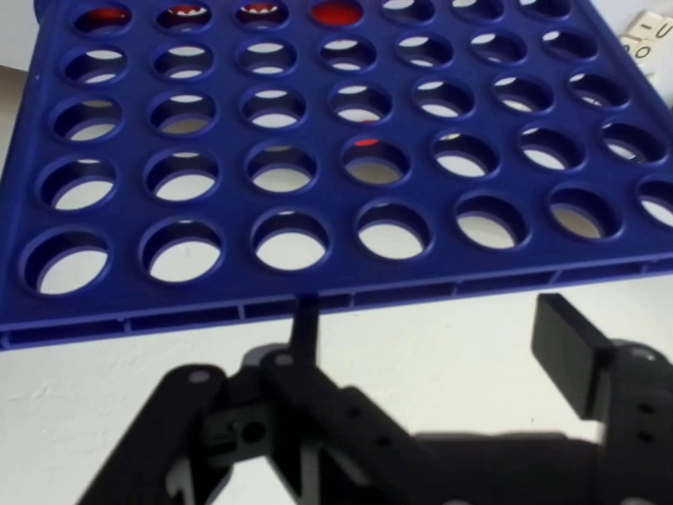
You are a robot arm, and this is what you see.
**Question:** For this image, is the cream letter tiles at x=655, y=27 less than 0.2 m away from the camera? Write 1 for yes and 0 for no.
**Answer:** 0

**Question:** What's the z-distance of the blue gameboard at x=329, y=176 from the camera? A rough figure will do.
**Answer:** Approx. 0.18 m.

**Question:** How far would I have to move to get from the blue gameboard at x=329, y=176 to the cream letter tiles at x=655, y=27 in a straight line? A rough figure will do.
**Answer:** Approx. 0.35 m.

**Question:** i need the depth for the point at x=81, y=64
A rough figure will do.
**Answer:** Approx. 0.21 m.

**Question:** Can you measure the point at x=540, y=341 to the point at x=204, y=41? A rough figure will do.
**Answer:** Approx. 0.18 m.

